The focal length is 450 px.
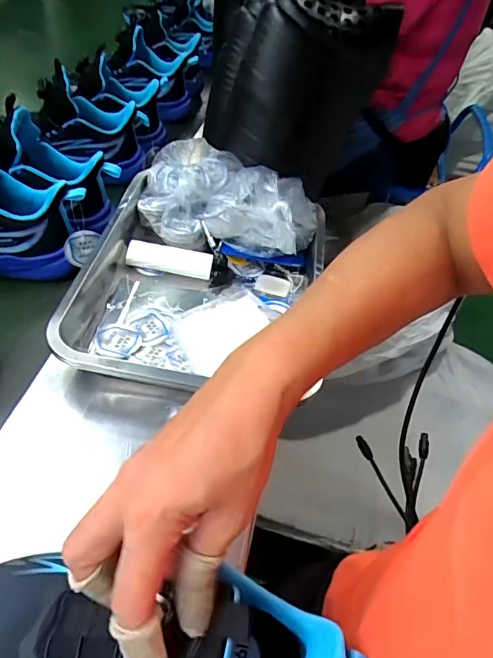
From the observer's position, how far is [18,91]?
7.278ft

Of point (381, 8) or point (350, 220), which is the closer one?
point (381, 8)

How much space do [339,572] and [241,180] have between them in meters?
0.447

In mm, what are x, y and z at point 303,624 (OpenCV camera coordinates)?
(32, 165, 253)

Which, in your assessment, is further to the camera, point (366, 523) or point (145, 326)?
point (366, 523)

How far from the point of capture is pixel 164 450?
8.31 inches

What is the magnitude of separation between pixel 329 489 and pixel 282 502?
0.113 meters

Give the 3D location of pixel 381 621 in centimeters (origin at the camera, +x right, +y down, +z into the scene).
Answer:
(7.2, 15.7, 24.4)

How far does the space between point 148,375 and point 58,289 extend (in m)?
0.249

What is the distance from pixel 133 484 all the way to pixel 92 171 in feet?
1.589

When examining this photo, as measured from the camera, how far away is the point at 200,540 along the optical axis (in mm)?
219

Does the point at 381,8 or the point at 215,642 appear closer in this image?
the point at 215,642

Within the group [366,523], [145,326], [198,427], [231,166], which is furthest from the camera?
[366,523]

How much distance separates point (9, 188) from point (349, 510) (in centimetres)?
86.9

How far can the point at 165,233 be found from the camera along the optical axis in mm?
576

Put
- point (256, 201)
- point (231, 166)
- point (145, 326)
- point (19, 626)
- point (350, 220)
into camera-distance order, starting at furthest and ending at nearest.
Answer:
1. point (350, 220)
2. point (231, 166)
3. point (256, 201)
4. point (145, 326)
5. point (19, 626)

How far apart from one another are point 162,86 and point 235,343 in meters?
0.542

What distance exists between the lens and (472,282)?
30.6 centimetres

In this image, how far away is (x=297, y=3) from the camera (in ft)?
1.752

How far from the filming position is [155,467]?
20.8 centimetres

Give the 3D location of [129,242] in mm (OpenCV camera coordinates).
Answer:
(-146, -108, 569)

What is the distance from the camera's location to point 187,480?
0.665 feet

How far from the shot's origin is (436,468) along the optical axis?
1.047 metres
